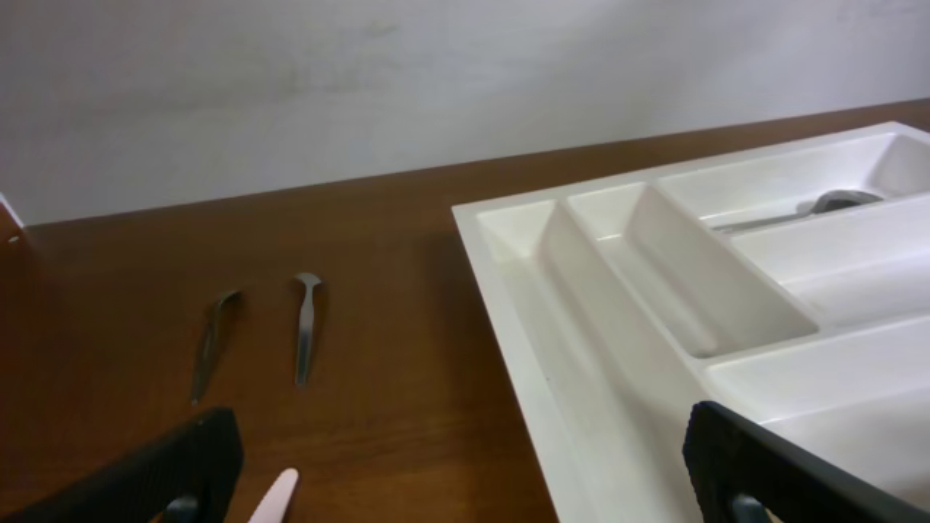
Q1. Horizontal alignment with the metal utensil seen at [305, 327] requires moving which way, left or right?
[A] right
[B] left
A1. B

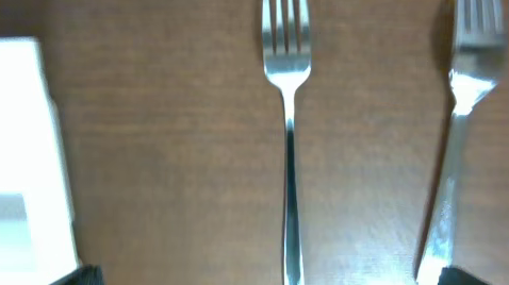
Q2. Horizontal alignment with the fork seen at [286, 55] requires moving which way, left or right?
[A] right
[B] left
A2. A

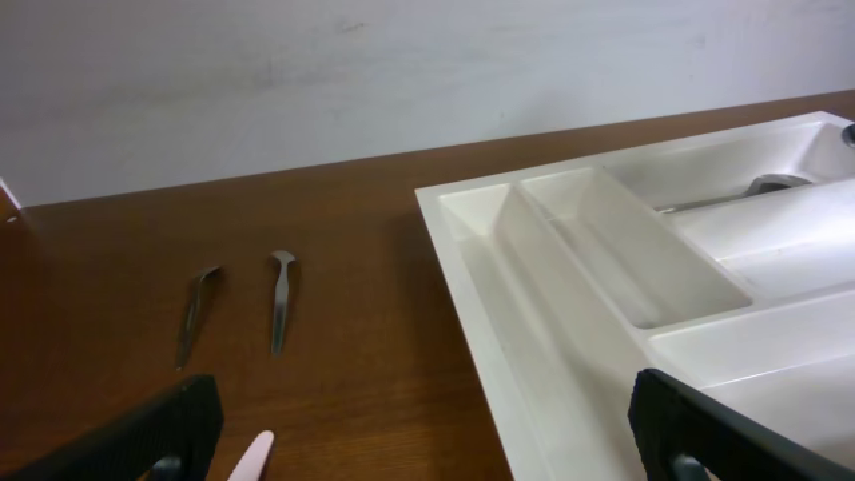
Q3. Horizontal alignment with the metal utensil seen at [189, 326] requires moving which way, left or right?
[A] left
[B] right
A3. A

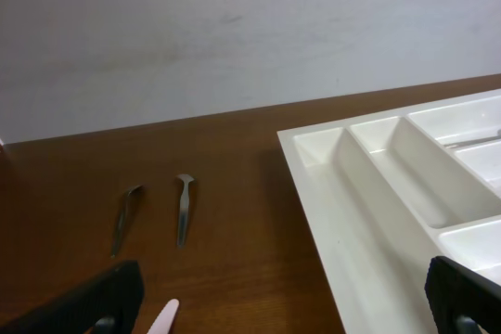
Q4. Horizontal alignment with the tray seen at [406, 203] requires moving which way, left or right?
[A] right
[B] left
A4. A

